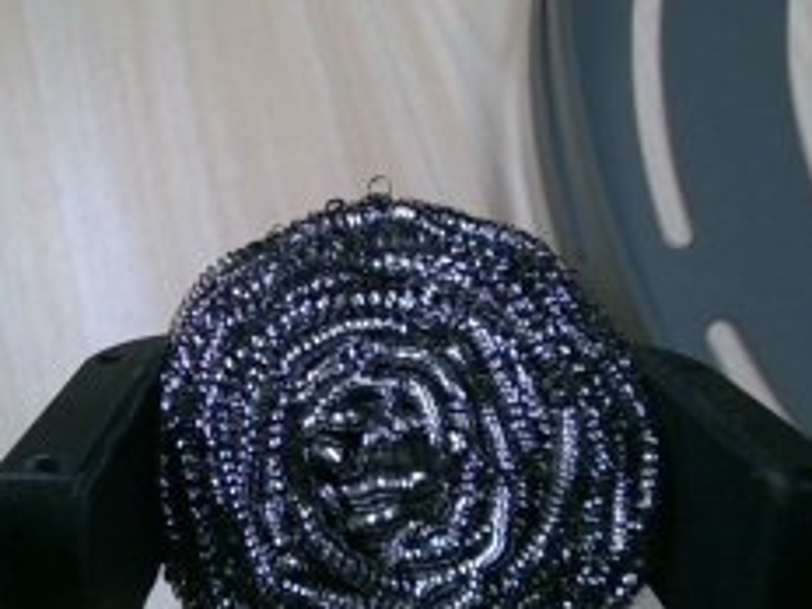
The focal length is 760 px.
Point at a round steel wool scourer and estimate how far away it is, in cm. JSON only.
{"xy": [411, 446], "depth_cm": 7.9}
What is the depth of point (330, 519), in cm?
7.9
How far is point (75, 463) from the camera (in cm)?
6.9
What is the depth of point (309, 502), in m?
0.08
